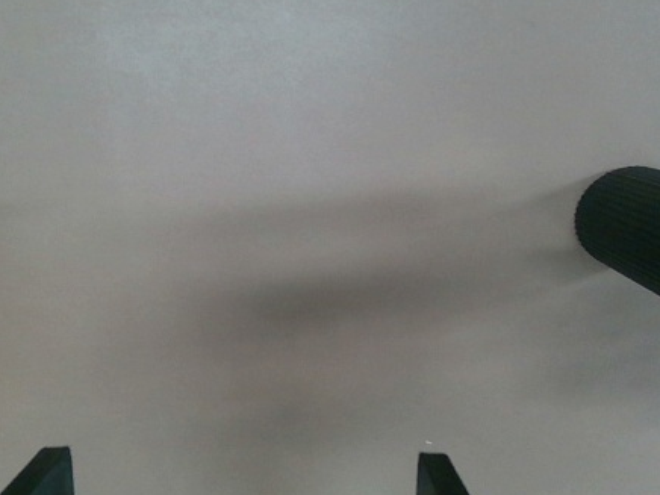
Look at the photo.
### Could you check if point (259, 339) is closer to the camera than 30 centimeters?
no

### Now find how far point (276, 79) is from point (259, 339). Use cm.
24.7 centimeters

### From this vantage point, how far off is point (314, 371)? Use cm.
58.5 centimeters

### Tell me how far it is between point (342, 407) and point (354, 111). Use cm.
29.4 centimeters

